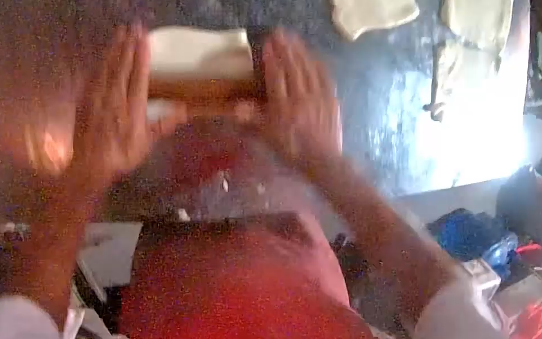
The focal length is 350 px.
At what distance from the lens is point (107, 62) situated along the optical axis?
344mm

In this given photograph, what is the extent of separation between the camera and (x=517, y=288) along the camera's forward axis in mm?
1278

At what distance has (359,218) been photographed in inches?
15.63

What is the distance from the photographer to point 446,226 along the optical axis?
1.666m

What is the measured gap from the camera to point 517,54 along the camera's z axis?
1.652 feet

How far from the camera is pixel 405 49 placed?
0.456m

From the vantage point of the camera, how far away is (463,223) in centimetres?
165.8

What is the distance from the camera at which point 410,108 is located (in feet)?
1.622

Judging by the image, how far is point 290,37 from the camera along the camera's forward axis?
40.3 cm
